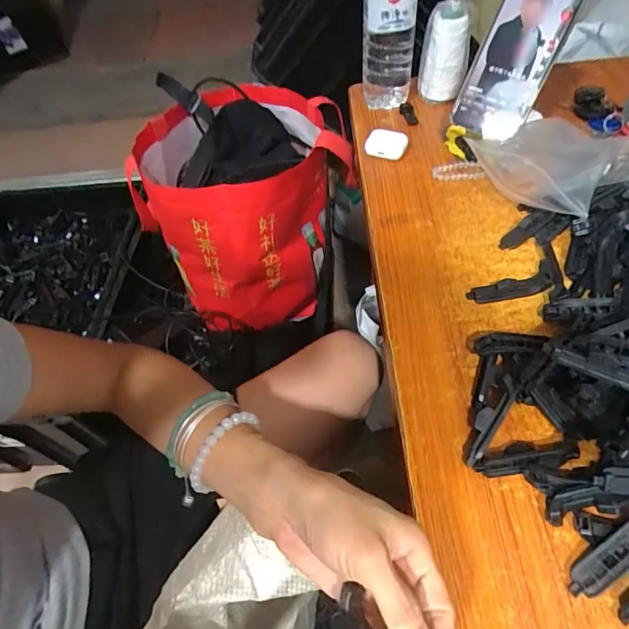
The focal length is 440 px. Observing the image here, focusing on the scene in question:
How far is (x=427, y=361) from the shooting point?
38.2 centimetres

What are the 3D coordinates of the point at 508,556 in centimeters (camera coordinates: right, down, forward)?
(12.8, 15.9, 29.1)

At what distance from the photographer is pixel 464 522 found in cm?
30.4

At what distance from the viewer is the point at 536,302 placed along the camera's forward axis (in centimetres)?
41.1

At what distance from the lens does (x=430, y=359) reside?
0.383 meters

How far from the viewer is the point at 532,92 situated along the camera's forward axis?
0.493 meters

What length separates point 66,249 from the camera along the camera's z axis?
0.994 metres

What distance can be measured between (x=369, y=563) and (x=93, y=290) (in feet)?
2.813

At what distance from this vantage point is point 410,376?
37.3 centimetres

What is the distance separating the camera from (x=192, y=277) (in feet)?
2.396

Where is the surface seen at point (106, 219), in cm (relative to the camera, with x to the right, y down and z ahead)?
(-49.1, -22.4, 104.4)

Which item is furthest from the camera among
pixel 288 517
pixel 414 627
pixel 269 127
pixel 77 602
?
pixel 269 127

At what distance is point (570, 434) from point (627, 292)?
141 mm

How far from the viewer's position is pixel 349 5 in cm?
75.1

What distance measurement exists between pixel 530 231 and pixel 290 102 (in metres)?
0.458

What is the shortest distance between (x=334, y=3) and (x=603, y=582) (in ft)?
2.887

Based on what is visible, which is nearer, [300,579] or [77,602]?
[77,602]

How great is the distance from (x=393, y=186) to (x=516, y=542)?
0.382 metres

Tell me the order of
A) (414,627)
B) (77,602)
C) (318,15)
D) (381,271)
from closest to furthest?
(414,627)
(77,602)
(381,271)
(318,15)

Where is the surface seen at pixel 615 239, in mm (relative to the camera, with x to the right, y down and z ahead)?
(277, -69, 408)

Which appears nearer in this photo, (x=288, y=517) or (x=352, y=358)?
(x=288, y=517)

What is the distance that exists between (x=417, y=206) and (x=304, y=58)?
698mm
